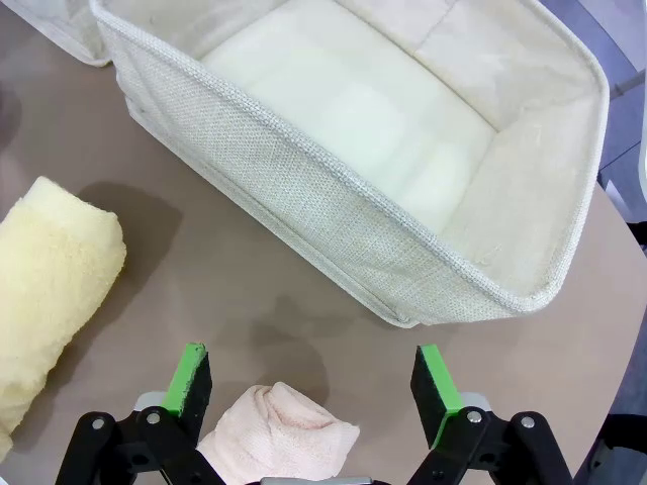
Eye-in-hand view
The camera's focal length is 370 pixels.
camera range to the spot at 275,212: 8.2 in
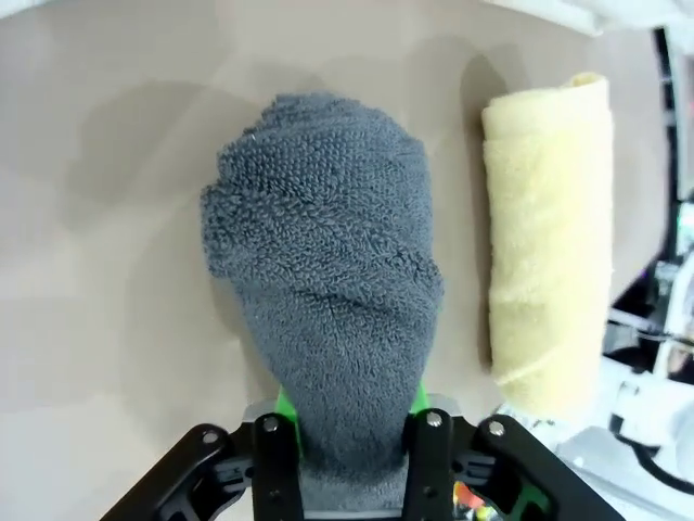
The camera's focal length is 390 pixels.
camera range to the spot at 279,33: 6.0 in
